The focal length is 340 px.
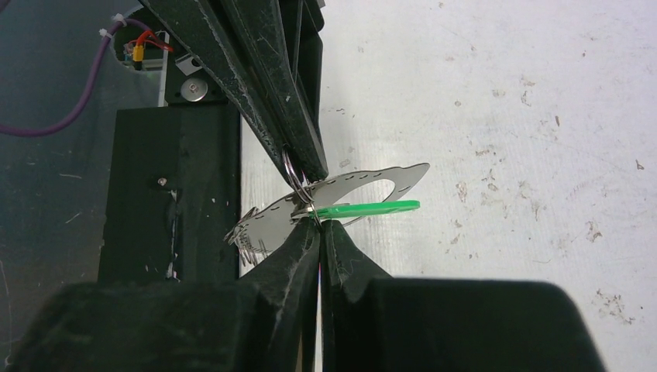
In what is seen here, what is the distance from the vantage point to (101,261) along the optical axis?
1.066 feet

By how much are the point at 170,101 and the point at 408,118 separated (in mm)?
263

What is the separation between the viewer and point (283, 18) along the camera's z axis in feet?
0.46

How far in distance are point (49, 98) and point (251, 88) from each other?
1.290 feet

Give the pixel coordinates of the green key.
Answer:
(372,207)

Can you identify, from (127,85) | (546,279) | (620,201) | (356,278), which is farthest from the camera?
(127,85)

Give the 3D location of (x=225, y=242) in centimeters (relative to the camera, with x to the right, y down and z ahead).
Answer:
(-9.9, 5.6, 33.2)

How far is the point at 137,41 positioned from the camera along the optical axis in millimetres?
367

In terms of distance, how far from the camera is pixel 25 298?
31.6 cm

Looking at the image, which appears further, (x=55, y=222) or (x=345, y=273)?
(x=55, y=222)

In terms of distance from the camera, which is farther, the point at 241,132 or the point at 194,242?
the point at 241,132

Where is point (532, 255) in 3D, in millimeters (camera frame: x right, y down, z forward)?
(201, 68, 325)

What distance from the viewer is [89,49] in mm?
396

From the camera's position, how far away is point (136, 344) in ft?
0.10

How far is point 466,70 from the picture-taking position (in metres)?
0.39

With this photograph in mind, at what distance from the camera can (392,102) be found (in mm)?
374

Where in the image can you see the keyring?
(364, 182)

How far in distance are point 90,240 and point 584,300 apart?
0.48m

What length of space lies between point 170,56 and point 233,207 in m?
0.20
